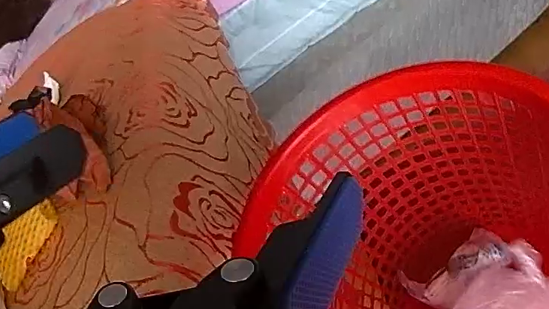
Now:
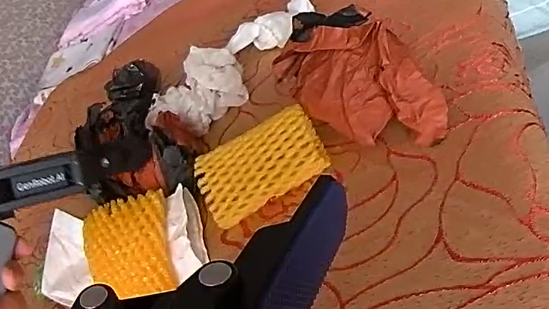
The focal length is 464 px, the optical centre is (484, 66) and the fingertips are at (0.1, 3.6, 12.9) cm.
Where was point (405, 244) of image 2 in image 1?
[88, 281]
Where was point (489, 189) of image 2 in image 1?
[127, 222]
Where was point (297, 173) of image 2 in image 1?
[35, 235]
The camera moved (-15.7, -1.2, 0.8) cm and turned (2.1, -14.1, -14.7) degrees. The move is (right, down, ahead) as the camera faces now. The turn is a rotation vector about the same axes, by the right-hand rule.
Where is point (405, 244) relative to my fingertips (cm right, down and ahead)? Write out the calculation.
Match in image 1: (88, 281)
Lens distortion: too large to triangulate
Estimated depth: about 19.8 cm
Right of the camera: about -3.6 cm
Down from the camera: about 8.1 cm
Offset = (right, down, depth) - fingertips = (-3.6, 8.1, 19.8) - (0.1, 3.6, 12.9) = (-3.7, 4.5, 6.9) cm
Would closing now pinch that exact spot? no
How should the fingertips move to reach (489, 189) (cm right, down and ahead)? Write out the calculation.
Match in image 1: (127, 222)
Lens distortion: too large to triangulate
Estimated depth: about 21.1 cm
Right of the camera = (x - centre x) * depth / focal length = (489 - 484) * 21.1 / 464 = 0.2 cm
Down from the camera = (y - centre y) * depth / focal length = (189 - 66) * 21.1 / 464 = 5.6 cm
Offset = (right, down, depth) - fingertips = (0.2, 5.6, 21.1) - (0.1, 3.6, 12.9) = (0.1, 2.0, 8.2) cm
Would closing now pinch that exact spot? no
